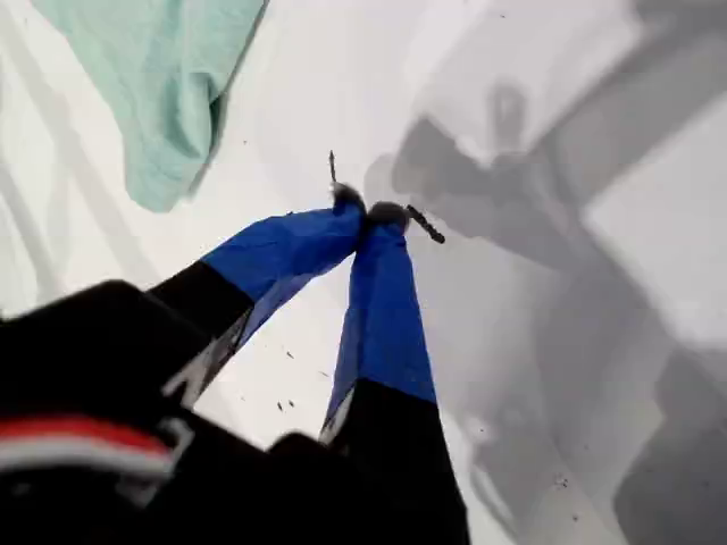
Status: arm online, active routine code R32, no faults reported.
<question>Tell me how far it is between the point at (28, 281) and the cloth @ (160, 81). (Unit: centimeters)</question>
<answer>30.6 cm</answer>
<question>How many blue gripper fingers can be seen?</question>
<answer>Two</answer>
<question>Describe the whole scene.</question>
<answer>A black gripper with blue-wrapped fingers reaches over a white surface, with its fingertips close together around something thin and dark. A pale green cloth lies at the upper left, and a few small dark specks are scattered about. Grey shadows fall across the right side.</answer>
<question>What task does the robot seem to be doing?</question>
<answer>Gripping a small dark object</answer>
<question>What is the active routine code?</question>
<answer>R32</answer>
<question>Find out if the cloth @ (160, 81) is farther than 40 cm from the camera
Answer yes or no.</question>
<answer>No</answer>
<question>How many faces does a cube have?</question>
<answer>A cube has six faces.</answer>
<question>How far is the point at (190, 204) from me, looking through this camera, in centimeters?</question>
<answer>25.9 cm</answer>
<question>Report the depth value at the point at (86, 265). (Unit: centimeters)</question>
<answer>36.4 cm</answer>
